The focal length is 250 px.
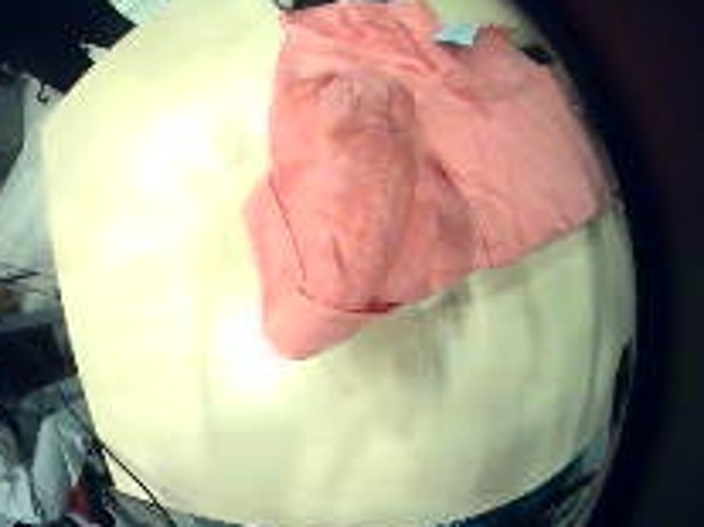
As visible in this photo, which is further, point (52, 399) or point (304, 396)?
point (52, 399)

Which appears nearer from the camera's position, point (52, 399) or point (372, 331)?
point (372, 331)

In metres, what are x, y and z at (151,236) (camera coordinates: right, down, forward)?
(-0.210, -0.041, 0.225)

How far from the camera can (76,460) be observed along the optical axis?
368mm

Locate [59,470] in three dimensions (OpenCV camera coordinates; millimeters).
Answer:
(-932, 804, 289)

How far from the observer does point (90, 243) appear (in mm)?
219

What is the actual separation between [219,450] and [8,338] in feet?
6.49

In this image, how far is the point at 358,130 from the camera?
0.13 meters

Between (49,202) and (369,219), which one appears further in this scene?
(49,202)

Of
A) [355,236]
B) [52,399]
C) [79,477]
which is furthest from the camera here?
[52,399]

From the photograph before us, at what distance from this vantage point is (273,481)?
0.715 feet

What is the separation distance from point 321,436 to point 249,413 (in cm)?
7.6

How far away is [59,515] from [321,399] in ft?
4.37

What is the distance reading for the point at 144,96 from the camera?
0.774 feet

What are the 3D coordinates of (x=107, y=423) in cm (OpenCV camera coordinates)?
(-32.6, 24.4, 20.4)

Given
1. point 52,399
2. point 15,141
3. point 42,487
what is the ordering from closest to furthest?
1. point 42,487
2. point 52,399
3. point 15,141

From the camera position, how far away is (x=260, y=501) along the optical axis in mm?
215

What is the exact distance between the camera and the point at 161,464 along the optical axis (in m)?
0.21

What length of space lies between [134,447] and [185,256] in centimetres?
29.8

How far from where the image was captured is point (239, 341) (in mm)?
224

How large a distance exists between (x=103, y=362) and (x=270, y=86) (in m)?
0.41

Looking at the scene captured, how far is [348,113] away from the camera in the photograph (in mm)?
124

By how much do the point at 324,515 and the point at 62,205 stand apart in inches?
22.86
